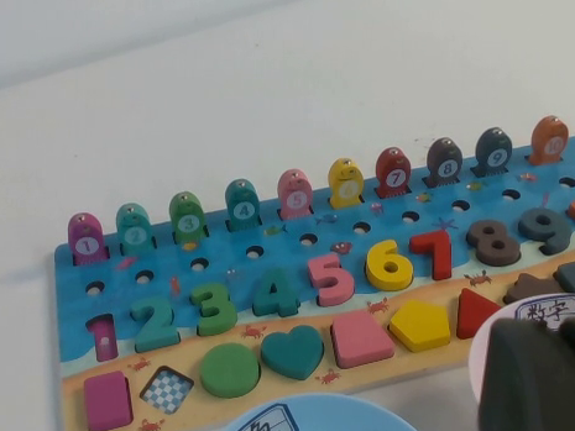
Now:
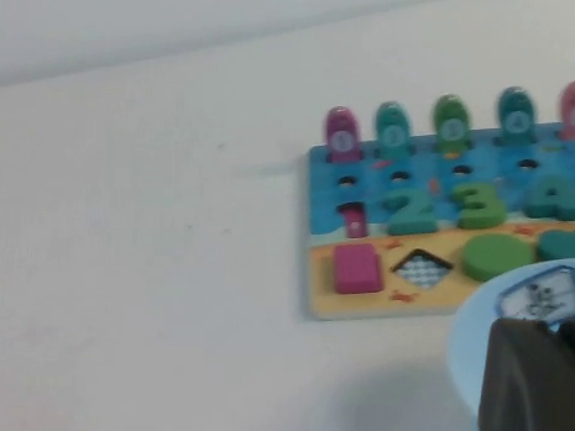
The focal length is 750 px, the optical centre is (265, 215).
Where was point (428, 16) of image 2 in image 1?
[163, 59]
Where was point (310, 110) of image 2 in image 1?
[54, 191]
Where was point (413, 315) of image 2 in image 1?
out of view
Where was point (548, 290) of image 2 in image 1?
[266, 424]
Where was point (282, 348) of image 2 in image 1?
out of view
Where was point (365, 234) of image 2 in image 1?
[114, 353]
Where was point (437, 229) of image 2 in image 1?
[179, 339]
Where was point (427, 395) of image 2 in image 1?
out of view
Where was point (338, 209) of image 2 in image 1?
[87, 325]
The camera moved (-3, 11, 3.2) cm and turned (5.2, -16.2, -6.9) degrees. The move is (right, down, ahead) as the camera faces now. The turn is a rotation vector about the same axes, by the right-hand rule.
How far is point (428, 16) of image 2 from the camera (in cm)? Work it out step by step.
Same point in image 1: (163, 59)
Lens distortion: small
Corrected for the turn = (163, 59) rotated by (-5.2, 16.2, 6.9) degrees = (391, 130)
Shift in y = 130 - 16 = 114 px
Pixels from centre = 130 - 215 = -85 px
Depth = (focal length * move down - pixels from centre * move ahead) / shift = (750 * 11 - (-85) * 3.2) / 114 = (8250 - (-272)) / 114 = 8522 / 114 = 74.8 cm
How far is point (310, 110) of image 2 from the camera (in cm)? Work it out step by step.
Same point in image 1: (54, 191)
Lens distortion: small
Corrected for the turn = (54, 191) rotated by (-5.2, 16.2, 6.9) degrees = (271, 247)
Shift in y = 247 - 110 = 137 px
Pixels from centre = 247 - 215 = 32 px
Depth = (focal length * move down - pixels from centre * move ahead) / shift = (750 * 11 - 32 * 3.2) / 137 = (8250 - 102.4) / 137 = 8147.6 / 137 = 59.5 cm
